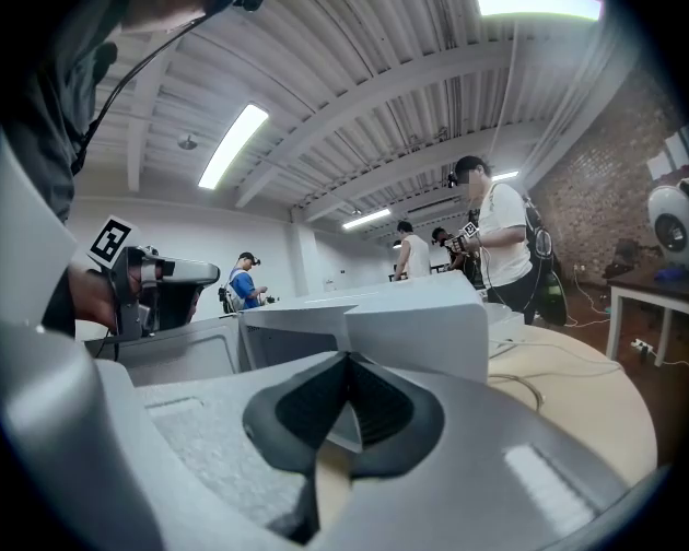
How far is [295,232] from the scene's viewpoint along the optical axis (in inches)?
135.58

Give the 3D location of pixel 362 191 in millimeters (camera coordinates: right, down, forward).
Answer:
(326, -1532, 2840)

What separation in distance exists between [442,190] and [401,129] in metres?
2.450

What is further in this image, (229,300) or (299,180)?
(299,180)

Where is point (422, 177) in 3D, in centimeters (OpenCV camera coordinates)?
(167.8, -211.3, 307.5)

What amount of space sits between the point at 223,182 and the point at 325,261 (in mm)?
2822

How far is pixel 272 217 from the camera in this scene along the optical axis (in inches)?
122.51

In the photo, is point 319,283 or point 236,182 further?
point 319,283

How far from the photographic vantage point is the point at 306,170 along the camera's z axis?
94.92 inches

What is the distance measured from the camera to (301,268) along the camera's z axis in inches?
134.47

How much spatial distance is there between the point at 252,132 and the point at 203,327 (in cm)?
154.6

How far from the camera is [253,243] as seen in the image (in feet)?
8.997

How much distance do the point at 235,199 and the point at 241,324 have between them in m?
2.999

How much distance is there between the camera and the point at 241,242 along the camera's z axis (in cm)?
255.0

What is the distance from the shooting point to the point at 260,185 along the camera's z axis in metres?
2.102

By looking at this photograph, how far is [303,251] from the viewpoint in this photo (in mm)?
3443

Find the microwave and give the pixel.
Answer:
(419, 319)

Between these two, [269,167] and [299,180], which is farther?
[299,180]
